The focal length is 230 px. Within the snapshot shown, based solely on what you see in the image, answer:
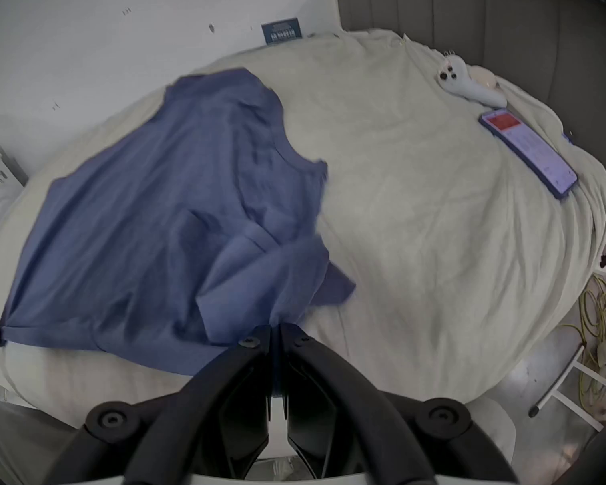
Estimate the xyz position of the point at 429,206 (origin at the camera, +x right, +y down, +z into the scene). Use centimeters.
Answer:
(10.9, -2.9, 17.6)

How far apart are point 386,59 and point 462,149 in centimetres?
32.6

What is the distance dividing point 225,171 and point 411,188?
0.190 metres

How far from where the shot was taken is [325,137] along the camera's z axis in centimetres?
24.3

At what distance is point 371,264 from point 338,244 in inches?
1.19

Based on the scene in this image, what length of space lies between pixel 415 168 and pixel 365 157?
52 millimetres

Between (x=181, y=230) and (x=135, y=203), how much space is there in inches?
4.21

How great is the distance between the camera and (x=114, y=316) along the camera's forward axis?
16.0cm

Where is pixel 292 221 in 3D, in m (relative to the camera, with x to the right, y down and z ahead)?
(-0.008, -0.017, 0.188)

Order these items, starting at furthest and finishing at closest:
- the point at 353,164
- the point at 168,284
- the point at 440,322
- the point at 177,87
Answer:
the point at 177,87
the point at 353,164
the point at 168,284
the point at 440,322

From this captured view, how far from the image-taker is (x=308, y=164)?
0.218 m

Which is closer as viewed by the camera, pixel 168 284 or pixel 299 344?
pixel 299 344

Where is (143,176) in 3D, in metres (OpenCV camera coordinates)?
(-0.220, -0.090, 0.252)

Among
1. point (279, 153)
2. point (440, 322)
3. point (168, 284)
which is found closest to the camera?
point (440, 322)

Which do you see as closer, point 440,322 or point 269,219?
point 440,322

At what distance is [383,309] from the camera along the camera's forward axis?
0.152 m

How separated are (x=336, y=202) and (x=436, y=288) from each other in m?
0.108

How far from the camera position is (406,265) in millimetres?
157

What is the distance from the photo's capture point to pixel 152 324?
15.7 centimetres

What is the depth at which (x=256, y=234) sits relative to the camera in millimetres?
182

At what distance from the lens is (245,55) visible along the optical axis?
2.168 ft

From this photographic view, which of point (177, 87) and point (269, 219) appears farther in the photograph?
point (177, 87)

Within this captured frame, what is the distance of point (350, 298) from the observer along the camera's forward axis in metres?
0.158
